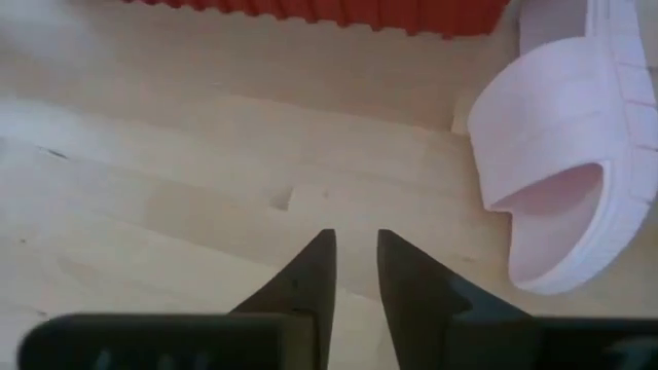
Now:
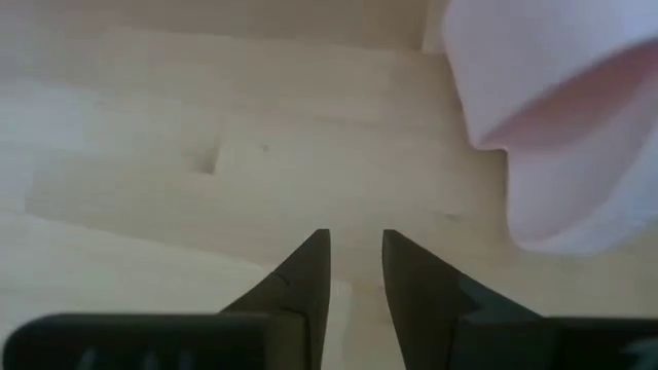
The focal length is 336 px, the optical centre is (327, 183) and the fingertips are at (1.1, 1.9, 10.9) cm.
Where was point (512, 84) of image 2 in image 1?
[516, 171]
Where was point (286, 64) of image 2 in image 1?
[346, 132]
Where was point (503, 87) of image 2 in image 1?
[510, 172]
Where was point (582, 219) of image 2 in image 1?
[559, 266]
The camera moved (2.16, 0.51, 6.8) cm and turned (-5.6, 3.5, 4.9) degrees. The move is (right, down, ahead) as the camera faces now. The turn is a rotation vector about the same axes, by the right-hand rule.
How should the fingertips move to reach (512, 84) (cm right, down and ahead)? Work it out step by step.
Same point in image 1: (516, 171)
Lens distortion: small
Without the rotation = (516, 171) rotated by (5.6, -3.5, -4.9) degrees = (489, 124)
Parallax in y = 124 - 84 = 40 px
Pixels from centre = 124 - 183 = -59 px
Depth = (focal length * move down - pixels from centre * move ahead) / parallax = (336 * 0.51 - (-59) * 6.8) / 40 = (171.36 - (-401.2)) / 40 = 572.56 / 40 = 14.3 cm
Right of the camera ~ 8.0 cm
Down from the camera ~ -4.3 cm
From the fingertips = (right, down, depth) - fingertips = (8.0, -4.3, 14.3) - (1.1, 1.9, 10.9) = (6.9, -6.2, 3.4) cm
Between the fingers? no
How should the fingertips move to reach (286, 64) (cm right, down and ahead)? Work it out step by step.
Same point in image 1: (346, 132)
Lens distortion: small
Without the rotation = (346, 132) rotated by (5.6, -3.5, -4.9) degrees = (320, 97)
Parallax in x = 320 - 286 = 34 px
Pixels from centre = 320 - 327 = -7 px
Depth = (focal length * move right - pixels from centre * move ahead) / parallax = (336 * 2.16 - (-7) * 6.8) / 34 = (725.76 - (-47.6)) / 34 = 773.36 / 34 = 22.7 cm
Right of the camera = (x - centre x) * depth / focal length = (286 - 327) * 22.7 / 336 = -2.8 cm
Down from the camera = (y - centre y) * depth / focal length = (64 - 183) * 22.7 / 336 = -8.0 cm
From the fingertips = (right, down, depth) - fingertips = (-2.8, -8.0, 22.7) - (1.1, 1.9, 10.9) = (-3.9, -9.9, 11.8) cm
Between the fingers? no
